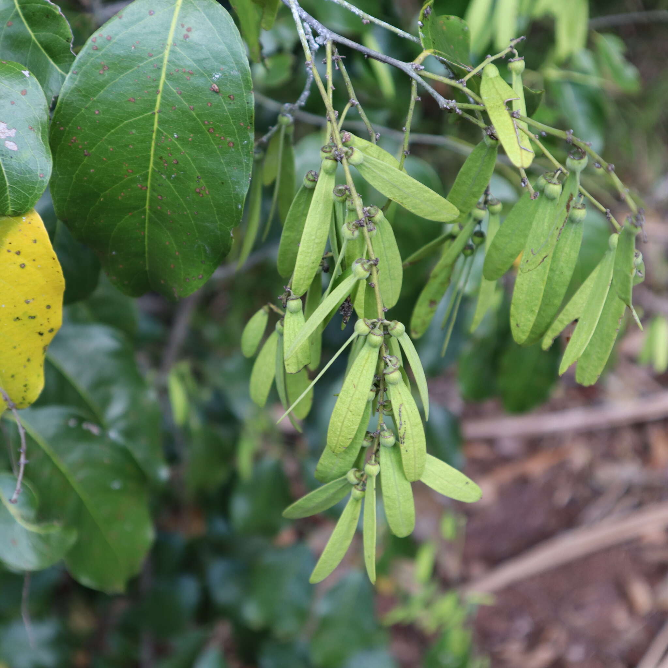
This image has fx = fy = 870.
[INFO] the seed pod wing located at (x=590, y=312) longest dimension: 0.043 metres
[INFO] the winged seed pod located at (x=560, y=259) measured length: 0.057 metres
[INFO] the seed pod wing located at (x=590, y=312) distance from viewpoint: 0.278 metres
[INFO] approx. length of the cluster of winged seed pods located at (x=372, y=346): 0.140 metres
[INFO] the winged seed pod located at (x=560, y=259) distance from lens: 0.279 metres
